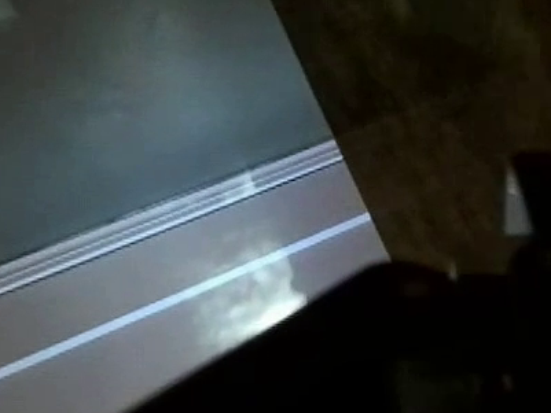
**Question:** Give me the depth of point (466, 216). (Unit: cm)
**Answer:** roughly 40.3 centimeters

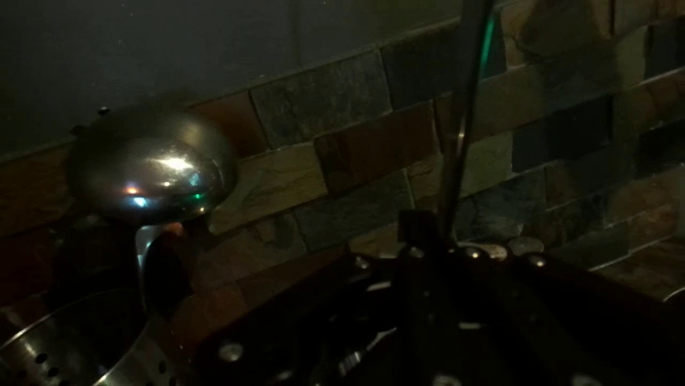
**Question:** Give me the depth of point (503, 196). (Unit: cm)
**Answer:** roughly 36.6 centimeters

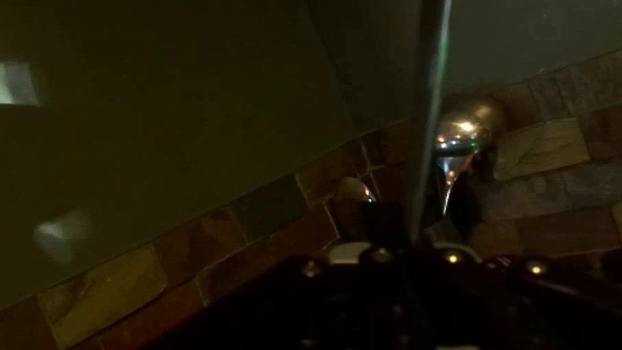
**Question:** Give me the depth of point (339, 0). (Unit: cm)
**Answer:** roughly 65.6 centimeters

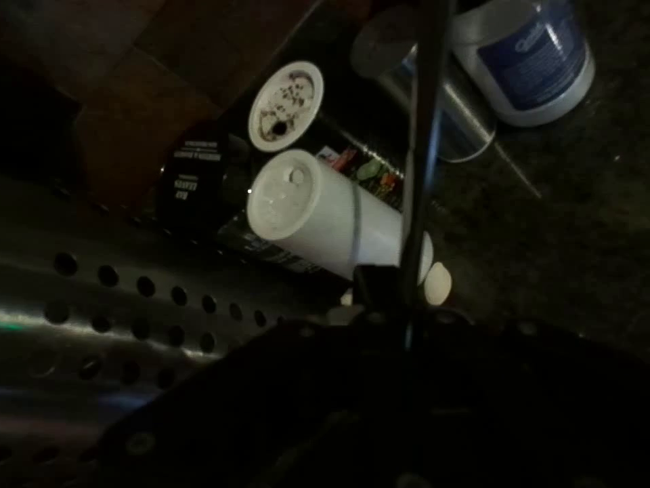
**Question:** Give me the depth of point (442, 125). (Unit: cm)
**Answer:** roughly 23.3 centimeters

